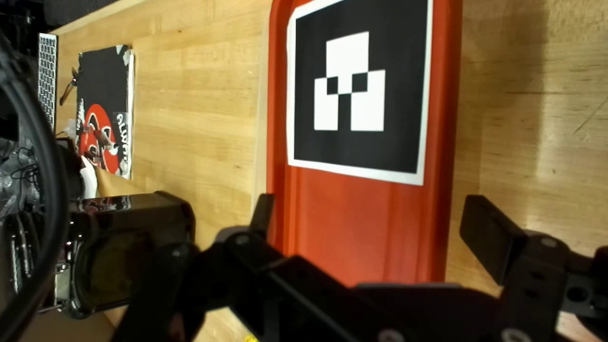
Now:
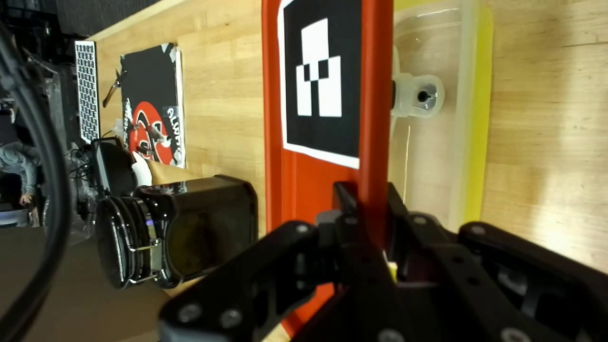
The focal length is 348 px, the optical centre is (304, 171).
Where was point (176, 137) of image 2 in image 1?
[124, 145]
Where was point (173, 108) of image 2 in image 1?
[122, 114]
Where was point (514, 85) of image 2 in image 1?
hidden
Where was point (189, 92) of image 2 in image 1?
[139, 99]
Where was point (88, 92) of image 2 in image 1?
[47, 88]
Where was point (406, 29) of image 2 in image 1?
hidden
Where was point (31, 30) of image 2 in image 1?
[11, 17]
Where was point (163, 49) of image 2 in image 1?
[117, 51]
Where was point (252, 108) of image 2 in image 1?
[198, 123]
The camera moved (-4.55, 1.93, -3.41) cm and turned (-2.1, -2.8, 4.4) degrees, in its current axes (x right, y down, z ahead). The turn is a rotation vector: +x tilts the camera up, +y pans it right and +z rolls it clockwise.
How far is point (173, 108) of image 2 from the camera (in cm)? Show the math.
Same point in image 1: (122, 114)
Lens distortion: small
With the camera's turn undone = (122, 114) rotated by (2.1, 2.8, -4.4) degrees = (138, 116)
Parallax in x = 138 - 173 = -35 px
Pixels from centre = 138 - 304 = -166 px
Depth = (focal length * move right - pixels from centre * move ahead) / parallax = (348 * (-4.55) - (-166) * (-3.41)) / (-35) = (-1583.4 - 566.06) / (-35) = -2149.46 / (-35) = 61.4 cm
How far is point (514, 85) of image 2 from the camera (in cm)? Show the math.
Same point in image 1: hidden, so can't triangulate
Depth ≈ 24.6 cm
